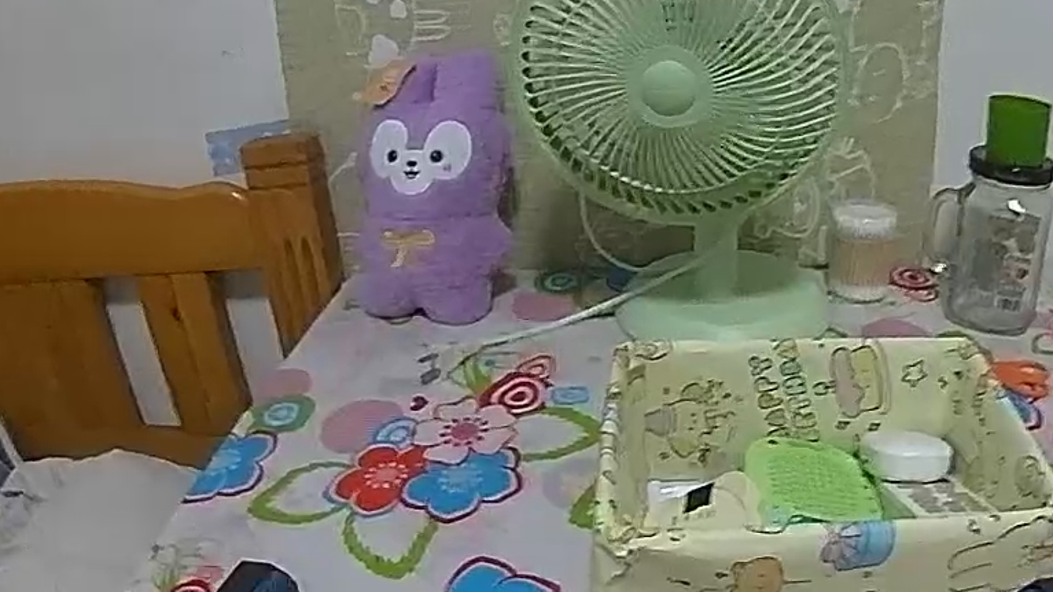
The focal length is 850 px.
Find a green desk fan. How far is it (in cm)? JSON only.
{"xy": [673, 41], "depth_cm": 48.9}
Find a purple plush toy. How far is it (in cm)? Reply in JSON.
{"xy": [435, 135], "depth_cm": 66.6}
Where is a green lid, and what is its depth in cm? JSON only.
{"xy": [1016, 116], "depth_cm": 58.5}
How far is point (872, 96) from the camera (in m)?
0.717
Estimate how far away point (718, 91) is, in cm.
49.8
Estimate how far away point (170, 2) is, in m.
0.670
